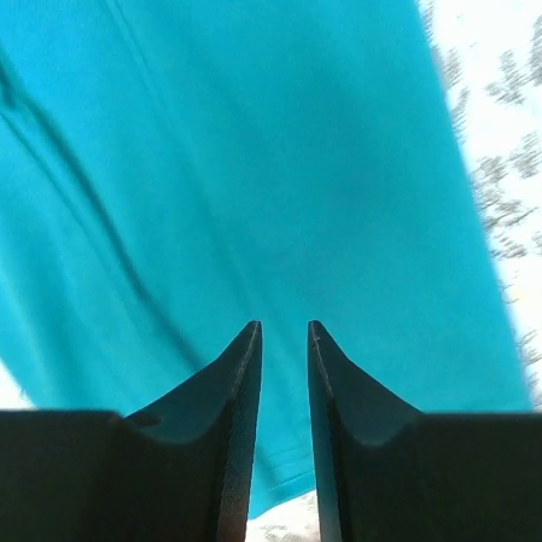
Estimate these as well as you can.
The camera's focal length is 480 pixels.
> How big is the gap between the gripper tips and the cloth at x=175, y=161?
Roughly 9.1 cm.
